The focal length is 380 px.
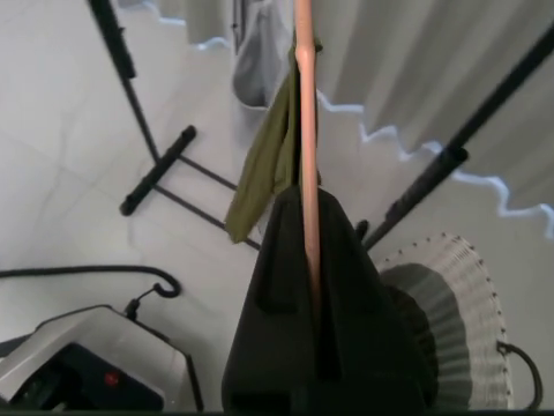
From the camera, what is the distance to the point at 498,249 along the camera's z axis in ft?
4.489

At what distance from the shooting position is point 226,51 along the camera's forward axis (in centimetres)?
161.2

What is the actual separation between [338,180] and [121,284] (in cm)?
82.9

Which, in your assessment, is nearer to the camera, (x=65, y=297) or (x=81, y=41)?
(x=65, y=297)

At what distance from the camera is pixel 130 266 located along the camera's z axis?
1.190m

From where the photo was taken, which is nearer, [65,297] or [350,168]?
[65,297]

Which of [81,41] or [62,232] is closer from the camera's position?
[62,232]

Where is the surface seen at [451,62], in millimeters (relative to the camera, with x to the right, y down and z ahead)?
(505, -419, 1072)

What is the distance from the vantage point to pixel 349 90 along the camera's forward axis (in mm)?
1429

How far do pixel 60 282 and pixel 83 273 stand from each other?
71 millimetres

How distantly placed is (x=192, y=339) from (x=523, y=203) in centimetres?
129.0

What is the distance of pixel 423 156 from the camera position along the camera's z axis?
1.479m

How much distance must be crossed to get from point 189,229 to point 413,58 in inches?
35.23

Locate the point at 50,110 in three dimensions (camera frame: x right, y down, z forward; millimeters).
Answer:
(-871, -375, 1406)

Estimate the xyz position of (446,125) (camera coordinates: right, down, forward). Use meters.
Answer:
(0.578, -0.283, 1.273)

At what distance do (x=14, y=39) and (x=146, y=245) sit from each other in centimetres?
110.1

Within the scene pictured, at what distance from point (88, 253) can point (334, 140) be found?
974 mm

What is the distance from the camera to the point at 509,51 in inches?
38.17

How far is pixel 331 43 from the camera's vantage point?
127.6cm

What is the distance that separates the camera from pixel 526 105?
3.538 feet

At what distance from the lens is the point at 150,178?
4.240 ft
